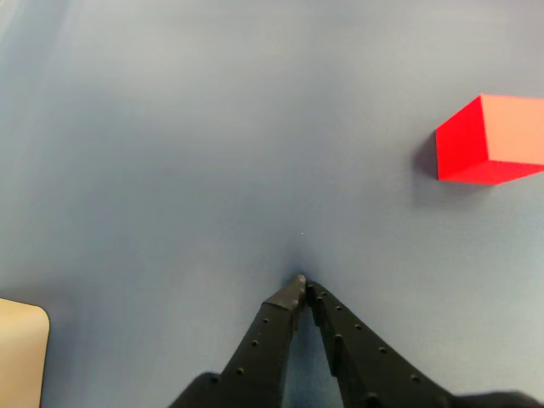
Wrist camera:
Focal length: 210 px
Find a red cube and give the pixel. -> (493, 140)
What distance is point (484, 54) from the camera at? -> Around 0.140 metres
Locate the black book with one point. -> This photo doesn't show any black book.
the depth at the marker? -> I can't answer that: there isn't a marker in the photo.
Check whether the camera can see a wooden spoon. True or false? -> False
